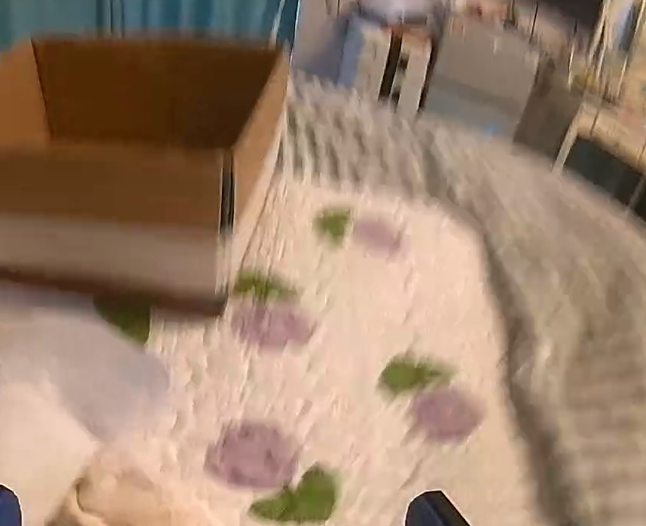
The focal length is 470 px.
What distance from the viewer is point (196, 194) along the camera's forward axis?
20.4 cm

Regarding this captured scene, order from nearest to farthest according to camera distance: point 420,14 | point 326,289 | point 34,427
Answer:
point 34,427 → point 326,289 → point 420,14

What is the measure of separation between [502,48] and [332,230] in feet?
5.160

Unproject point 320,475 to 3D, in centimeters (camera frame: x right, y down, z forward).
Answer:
(0.2, 10.4, 21.7)

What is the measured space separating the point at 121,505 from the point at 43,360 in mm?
65

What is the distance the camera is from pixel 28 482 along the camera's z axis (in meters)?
0.128

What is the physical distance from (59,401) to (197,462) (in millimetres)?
82

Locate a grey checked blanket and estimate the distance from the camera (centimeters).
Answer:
(597, 340), 30.1 centimeters

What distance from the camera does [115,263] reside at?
0.236 meters

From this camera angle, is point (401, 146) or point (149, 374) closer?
point (149, 374)

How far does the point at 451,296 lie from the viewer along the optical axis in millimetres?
333

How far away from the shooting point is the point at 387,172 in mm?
450

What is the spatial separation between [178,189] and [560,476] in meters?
0.238

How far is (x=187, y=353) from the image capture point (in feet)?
0.822

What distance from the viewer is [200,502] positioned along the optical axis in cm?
19.0

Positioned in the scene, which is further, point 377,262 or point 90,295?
point 377,262

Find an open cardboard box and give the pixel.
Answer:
(94, 164)

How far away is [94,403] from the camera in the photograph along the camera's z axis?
0.524 feet

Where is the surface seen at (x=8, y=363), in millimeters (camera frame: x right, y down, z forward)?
(-119, 35, 147)
